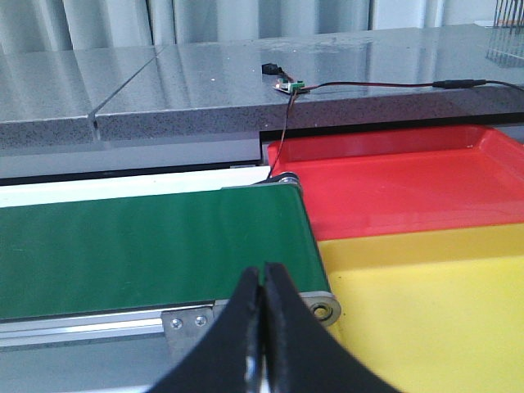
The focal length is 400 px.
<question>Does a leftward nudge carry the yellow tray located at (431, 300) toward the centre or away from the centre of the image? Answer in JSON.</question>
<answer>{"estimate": "toward the centre"}</answer>
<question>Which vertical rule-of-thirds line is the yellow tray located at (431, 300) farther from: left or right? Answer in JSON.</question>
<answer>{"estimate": "left"}</answer>
